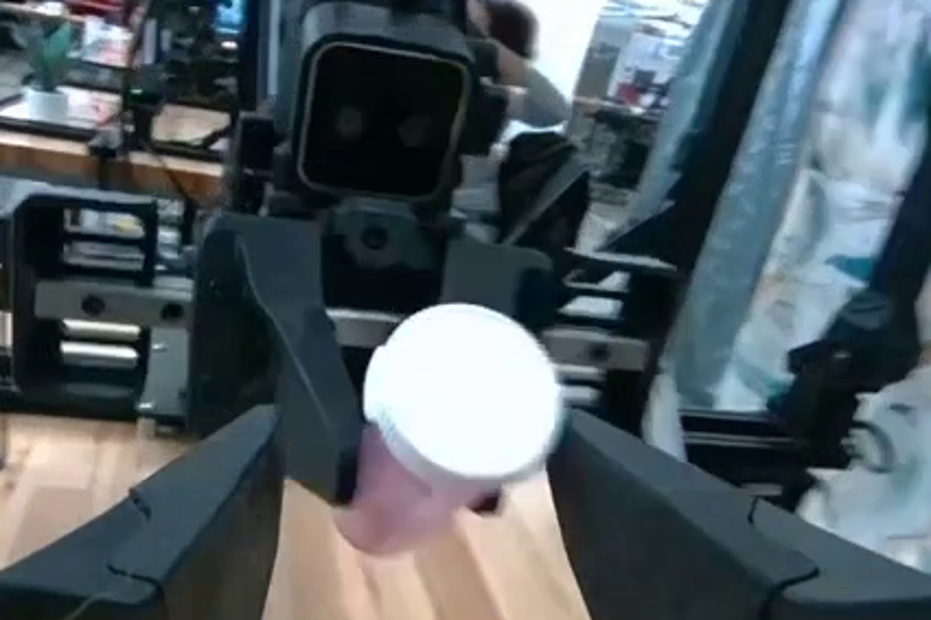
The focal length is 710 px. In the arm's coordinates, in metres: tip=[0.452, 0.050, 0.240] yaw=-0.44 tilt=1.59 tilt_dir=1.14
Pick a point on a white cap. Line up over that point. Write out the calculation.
White cap: at (465, 393)
Going straight down, the gripper lands at: (431, 442)
Offset right in the image ≈ 0.002 m
Offset up in the image ≈ -0.008 m, after correcting for the viewing angle (in raw pixels, the point is above the landing spot)
Image right, in the arm's axes = (cos(yaw), sin(yaw)) = (cos(-0.44), sin(-0.44)) = (0.905, -0.426)
Image up, in the arm's axes = (-sin(yaw), cos(yaw)) = (0.426, 0.905)
Move = offset right · image right + offset up · image up = 0.002 · (0.905, -0.426) + (-0.008) · (0.426, 0.905) = (-0.002, -0.008) m
Goal = tip + move = (0.452, 0.050) + (-0.002, -0.008) = (0.450, 0.042) m
Distance to move = √((-0.002)² + (-0.008)²) = 0.008 m
Lined up before the move (within 0.02 m)? 0.008 < 0.02, so yes
